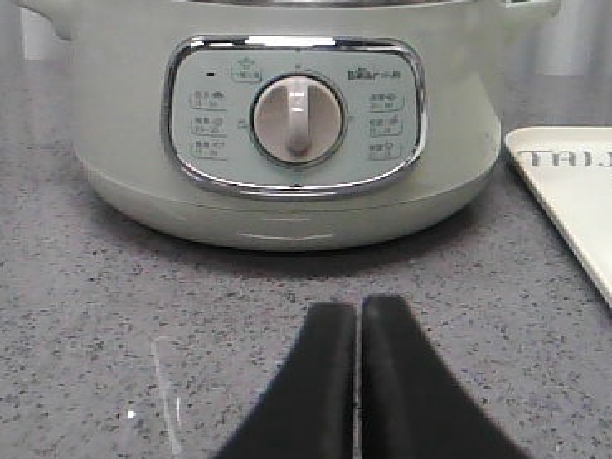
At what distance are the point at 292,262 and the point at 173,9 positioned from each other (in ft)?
0.459

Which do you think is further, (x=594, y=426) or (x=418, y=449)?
(x=594, y=426)

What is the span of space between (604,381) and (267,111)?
0.584ft

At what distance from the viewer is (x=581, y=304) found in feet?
1.271

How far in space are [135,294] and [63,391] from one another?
74mm

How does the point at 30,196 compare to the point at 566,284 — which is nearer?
the point at 566,284

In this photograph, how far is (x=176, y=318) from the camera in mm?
373

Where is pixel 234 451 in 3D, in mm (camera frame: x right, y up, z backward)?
(-7, -21, -82)

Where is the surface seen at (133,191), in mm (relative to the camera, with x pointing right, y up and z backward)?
(-84, 19, -405)

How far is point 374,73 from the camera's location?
35.9 centimetres

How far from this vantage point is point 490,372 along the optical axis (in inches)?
13.33

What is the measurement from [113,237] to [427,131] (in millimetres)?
177

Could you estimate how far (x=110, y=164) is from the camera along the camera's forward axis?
41.3cm

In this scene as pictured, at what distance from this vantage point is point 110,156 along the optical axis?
411 millimetres

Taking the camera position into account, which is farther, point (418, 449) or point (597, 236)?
point (597, 236)

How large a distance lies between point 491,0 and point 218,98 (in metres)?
0.149

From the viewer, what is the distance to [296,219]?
1.264ft

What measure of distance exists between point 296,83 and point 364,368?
262 mm

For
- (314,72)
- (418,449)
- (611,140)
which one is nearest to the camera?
(418,449)

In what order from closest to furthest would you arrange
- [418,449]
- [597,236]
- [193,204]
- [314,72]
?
[418,449] → [314,72] → [193,204] → [597,236]

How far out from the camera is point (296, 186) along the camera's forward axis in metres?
0.371

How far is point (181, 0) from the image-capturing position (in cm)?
35.7

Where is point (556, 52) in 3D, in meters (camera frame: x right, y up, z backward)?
(0.247, 0.174, -0.787)
